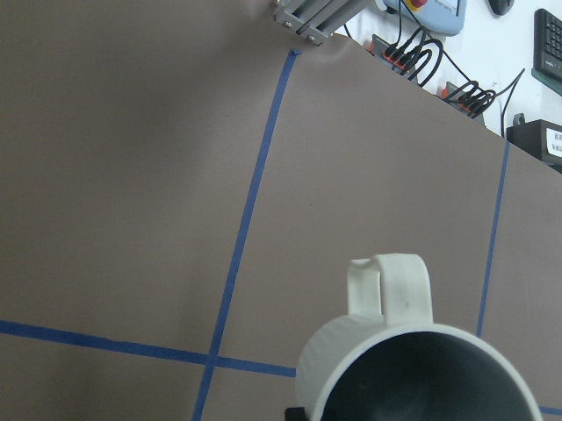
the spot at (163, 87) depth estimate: 40.0 centimetres
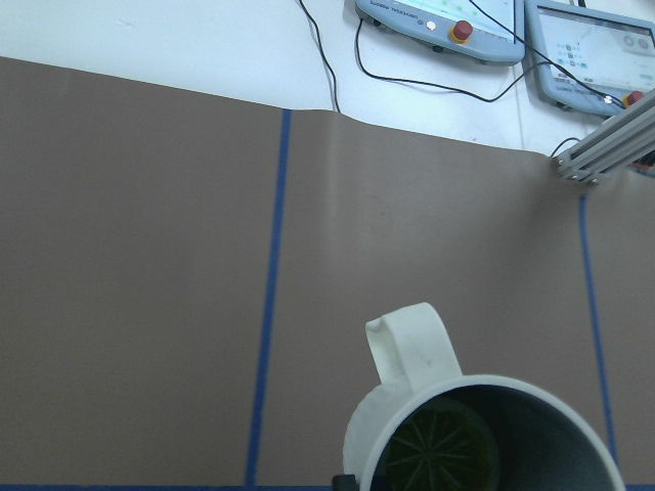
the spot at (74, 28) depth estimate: 59.0 centimetres
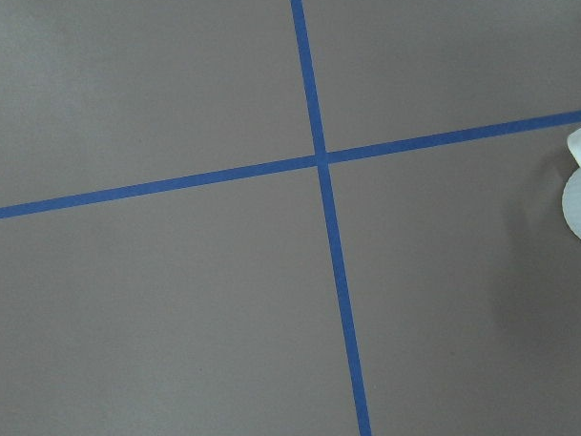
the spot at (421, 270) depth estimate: 37.9 centimetres
